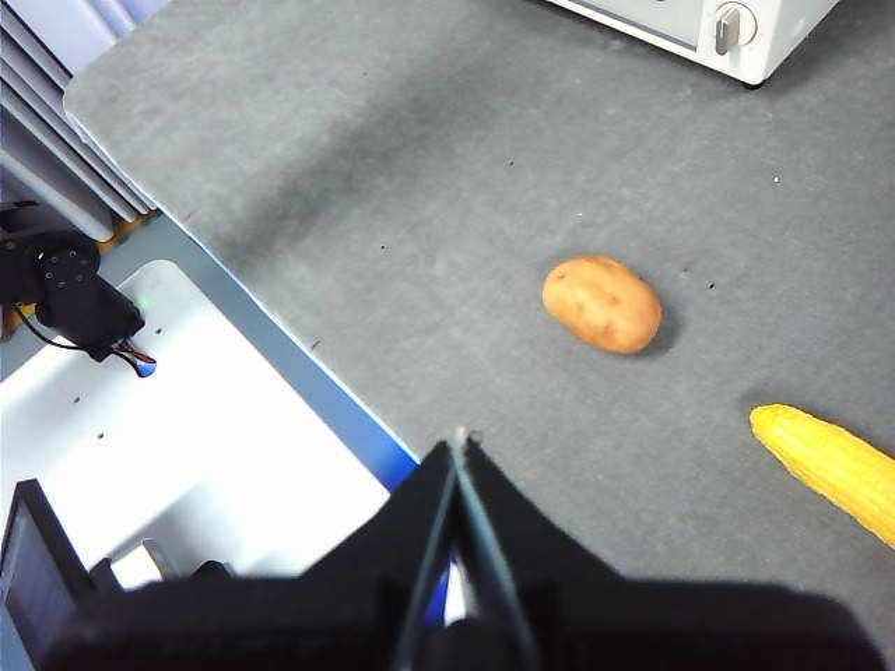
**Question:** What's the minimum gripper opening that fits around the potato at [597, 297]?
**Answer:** 2.4 inches.

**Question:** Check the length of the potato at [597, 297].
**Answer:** 3.4 inches.

